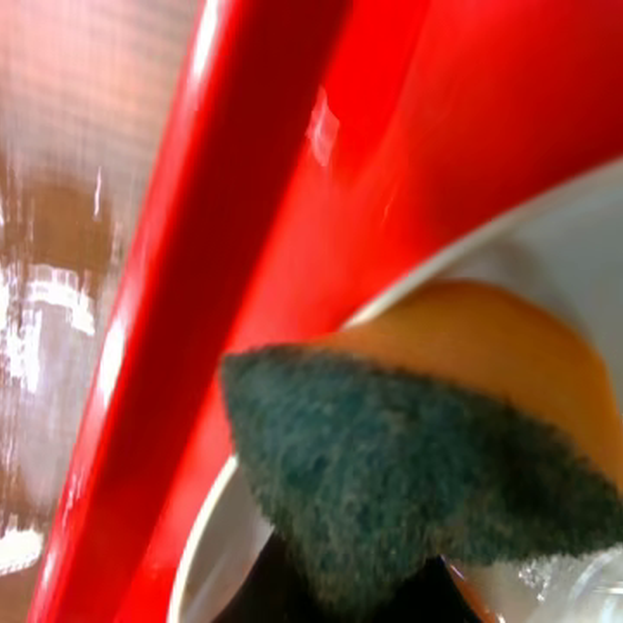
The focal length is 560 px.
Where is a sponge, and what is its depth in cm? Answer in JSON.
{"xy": [431, 447], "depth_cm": 6.3}
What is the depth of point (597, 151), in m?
0.075
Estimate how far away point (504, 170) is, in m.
0.077
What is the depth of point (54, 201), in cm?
8.3
